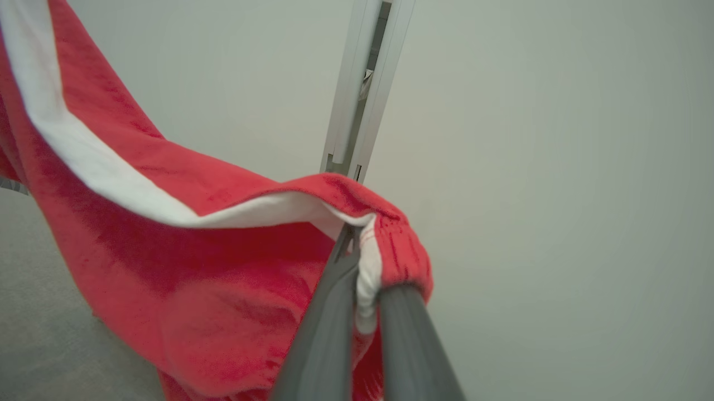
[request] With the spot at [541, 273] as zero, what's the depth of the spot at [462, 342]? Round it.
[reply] Approx. 3 inches.
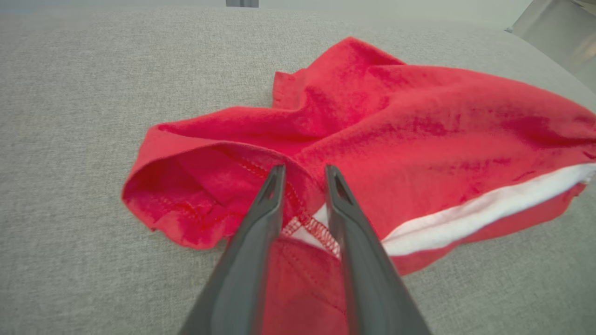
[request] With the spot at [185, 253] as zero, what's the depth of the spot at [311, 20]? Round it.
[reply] Approx. 6 inches.
